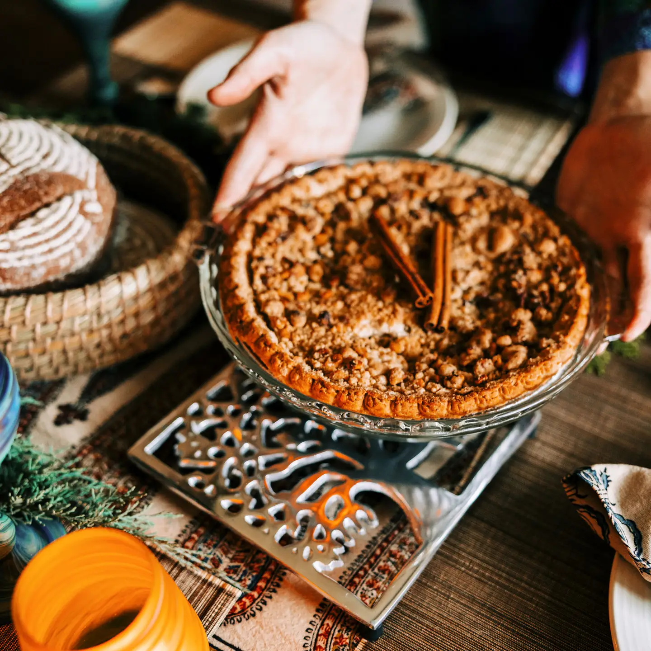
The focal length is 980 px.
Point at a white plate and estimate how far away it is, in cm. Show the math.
Pixel: (374, 125)
Endpoints: (180, 88), (455, 123)
Span in pixels = sqrt((455 - 180)^2 + (123 - 88)^2) = 277 px
True span ≈ 24.1 cm
Depth = focal length * true span / span in pixels = 980 * 24.1 / 277 = 85.3 cm
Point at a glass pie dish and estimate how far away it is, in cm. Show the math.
Pixel: (394, 423)
Endpoints: (205, 306), (609, 338)
Span in pixels = sqrt((609 - 205)^2 + (338 - 306)^2) = 405 px
True span ≈ 24.1 cm
Depth = focal length * true span / span in pixels = 980 * 24.1 / 405 = 58.3 cm
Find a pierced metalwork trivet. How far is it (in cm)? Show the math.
Pixel: (318, 482)
Endpoints: (135, 446), (464, 511)
Span in pixels = sqrt((464 - 135)^2 + (511 - 446)^2) = 335 px
True span ≈ 20.6 cm
Depth = focal length * true span / span in pixels = 980 * 20.6 / 335 = 60.3 cm
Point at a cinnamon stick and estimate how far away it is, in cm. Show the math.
Pixel: (437, 275)
Endpoints: (433, 331), (441, 219)
Span in pixels = sqrt((441 - 433)^2 + (331 - 219)^2) = 112 px
True span ≈ 7.3 cm
Depth = focal length * true span / span in pixels = 980 * 7.3 / 112 = 63.9 cm
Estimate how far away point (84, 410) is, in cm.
65.8
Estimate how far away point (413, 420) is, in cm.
55.7
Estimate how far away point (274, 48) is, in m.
0.66
